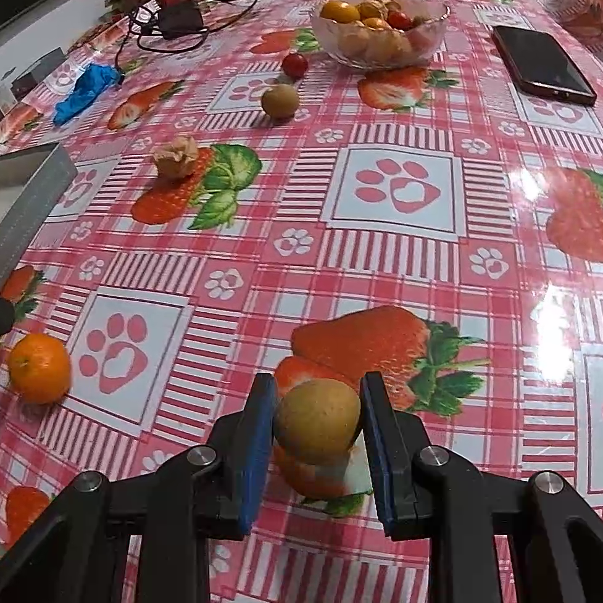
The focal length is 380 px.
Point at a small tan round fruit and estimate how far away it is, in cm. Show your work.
Position in the image: (316, 422)
Edges: (275, 415), (357, 427)
Size in the image = sqrt((357 - 275)^2 + (427 - 415)^2) = 83 px
Physical size: about 2.3 cm
Distance from the camera = focal length * physical size / size in the image = 380 * 2.3 / 83 = 10.5 cm
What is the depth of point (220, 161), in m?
0.24
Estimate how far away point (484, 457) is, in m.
0.12
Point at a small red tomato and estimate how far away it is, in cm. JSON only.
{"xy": [295, 65], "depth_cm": 28.1}
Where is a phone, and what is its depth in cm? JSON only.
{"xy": [539, 65], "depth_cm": 25.8}
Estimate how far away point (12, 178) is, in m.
0.28
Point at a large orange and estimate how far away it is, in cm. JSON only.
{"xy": [38, 363], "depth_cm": 14.2}
